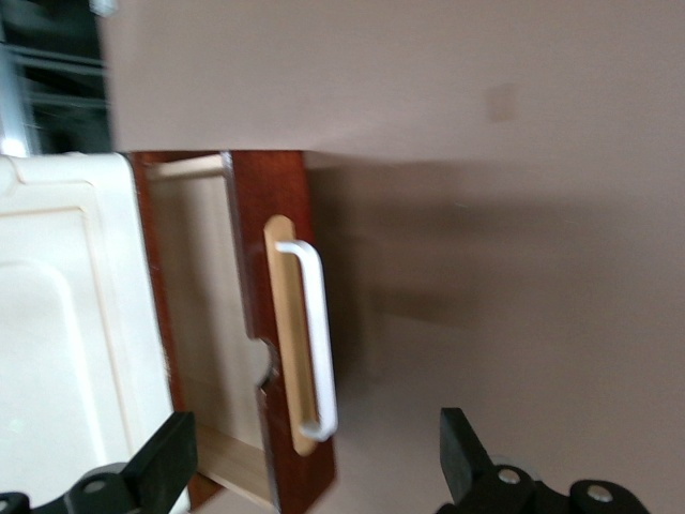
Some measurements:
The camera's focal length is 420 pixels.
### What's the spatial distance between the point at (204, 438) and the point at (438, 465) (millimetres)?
262 millimetres

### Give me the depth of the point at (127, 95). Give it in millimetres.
681 millimetres

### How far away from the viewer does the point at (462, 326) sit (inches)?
16.2 inches

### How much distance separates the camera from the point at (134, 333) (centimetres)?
35.1 centimetres

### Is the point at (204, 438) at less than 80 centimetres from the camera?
Yes

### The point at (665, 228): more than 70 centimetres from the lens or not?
No

